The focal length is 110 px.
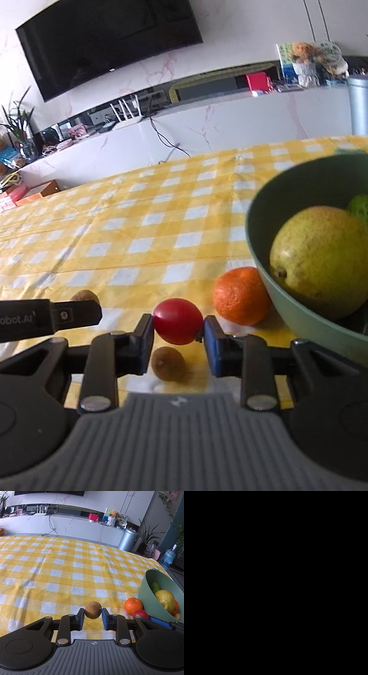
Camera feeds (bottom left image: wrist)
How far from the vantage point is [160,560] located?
2110mm

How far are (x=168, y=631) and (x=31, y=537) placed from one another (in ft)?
1.786

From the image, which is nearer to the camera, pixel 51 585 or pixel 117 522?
pixel 51 585

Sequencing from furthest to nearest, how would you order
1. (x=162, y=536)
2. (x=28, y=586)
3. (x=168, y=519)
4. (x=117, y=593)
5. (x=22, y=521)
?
(x=162, y=536)
(x=168, y=519)
(x=22, y=521)
(x=117, y=593)
(x=28, y=586)

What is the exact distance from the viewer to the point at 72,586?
260mm

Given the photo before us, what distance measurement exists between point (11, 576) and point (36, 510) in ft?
5.675

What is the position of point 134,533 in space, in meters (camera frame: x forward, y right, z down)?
(1.354, 0.619, -0.729)

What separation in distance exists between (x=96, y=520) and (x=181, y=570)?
2.933 meters

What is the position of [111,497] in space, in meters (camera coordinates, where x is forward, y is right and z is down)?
(1.297, 0.319, -1.434)

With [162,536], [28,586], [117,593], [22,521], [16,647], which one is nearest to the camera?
[16,647]

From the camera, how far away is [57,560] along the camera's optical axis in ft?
1.051

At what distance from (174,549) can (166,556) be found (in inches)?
11.02

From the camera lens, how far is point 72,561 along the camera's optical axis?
1.119 feet

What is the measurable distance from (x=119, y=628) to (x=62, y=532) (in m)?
1.667

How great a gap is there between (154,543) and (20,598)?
2.600 meters

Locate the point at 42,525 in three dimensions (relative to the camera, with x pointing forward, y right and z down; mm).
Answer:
(1304, -761, -869)

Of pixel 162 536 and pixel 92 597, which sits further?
pixel 162 536

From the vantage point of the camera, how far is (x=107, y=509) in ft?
4.781

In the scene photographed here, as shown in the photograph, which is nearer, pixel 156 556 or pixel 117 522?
pixel 117 522

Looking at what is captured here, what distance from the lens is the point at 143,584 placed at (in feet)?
0.781

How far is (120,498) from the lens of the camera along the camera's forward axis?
1.313 meters

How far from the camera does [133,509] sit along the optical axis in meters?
1.465

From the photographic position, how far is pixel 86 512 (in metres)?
1.515
